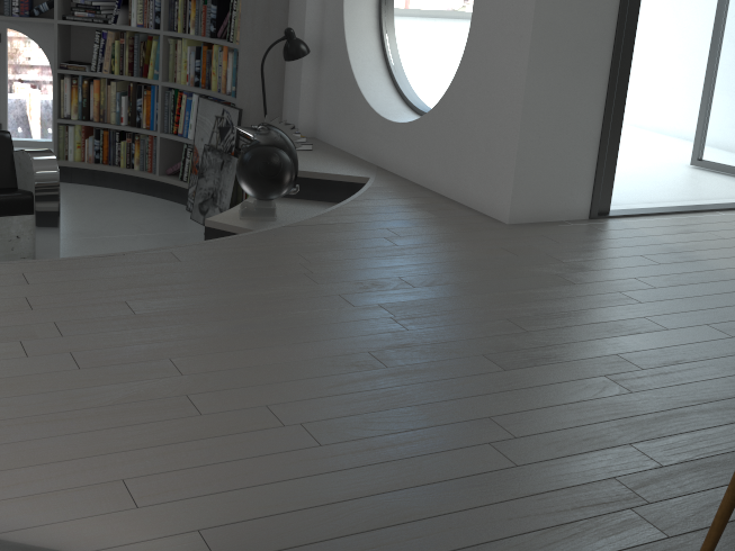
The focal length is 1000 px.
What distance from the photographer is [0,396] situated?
8.96 feet

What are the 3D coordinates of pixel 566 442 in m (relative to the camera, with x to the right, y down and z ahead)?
(0.54, 0.45, 2.78)

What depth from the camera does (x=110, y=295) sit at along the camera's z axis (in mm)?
3555

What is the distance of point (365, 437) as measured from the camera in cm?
270

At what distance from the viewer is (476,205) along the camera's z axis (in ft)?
17.1

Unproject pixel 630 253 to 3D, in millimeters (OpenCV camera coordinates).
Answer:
(1220, -104, 4670)

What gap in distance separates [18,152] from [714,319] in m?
4.16

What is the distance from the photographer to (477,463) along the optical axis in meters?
2.61

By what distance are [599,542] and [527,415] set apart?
636 mm

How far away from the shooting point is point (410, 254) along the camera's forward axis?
4.35m

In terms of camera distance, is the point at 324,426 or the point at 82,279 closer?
the point at 324,426

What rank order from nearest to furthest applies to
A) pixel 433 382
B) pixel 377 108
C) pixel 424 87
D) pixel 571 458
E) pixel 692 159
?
1. pixel 571 458
2. pixel 433 382
3. pixel 377 108
4. pixel 692 159
5. pixel 424 87

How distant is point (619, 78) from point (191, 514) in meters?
3.63

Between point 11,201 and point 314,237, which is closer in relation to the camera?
point 314,237

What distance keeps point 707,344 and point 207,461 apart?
1958mm

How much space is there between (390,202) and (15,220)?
2241 mm

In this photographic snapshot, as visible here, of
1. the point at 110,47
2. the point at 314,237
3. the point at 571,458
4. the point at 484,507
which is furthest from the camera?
the point at 110,47

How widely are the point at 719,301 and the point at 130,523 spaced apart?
273 centimetres

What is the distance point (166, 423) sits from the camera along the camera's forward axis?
2670 millimetres

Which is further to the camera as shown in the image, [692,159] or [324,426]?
[692,159]

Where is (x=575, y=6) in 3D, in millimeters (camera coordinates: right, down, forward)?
(1006, -1303, 4784)

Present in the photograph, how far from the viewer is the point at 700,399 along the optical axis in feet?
10.3

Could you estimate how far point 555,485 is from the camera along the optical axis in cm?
255
